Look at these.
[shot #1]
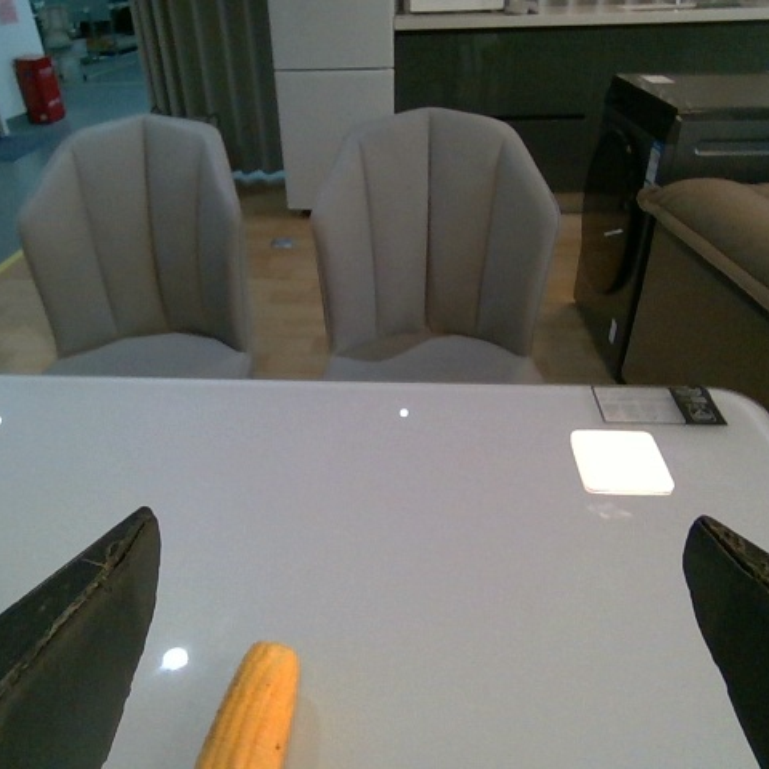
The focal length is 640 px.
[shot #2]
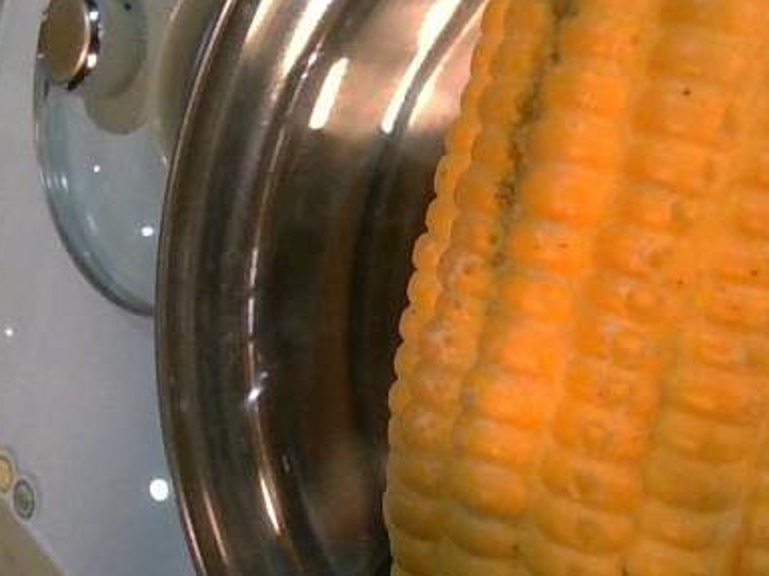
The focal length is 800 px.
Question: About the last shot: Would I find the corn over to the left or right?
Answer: right

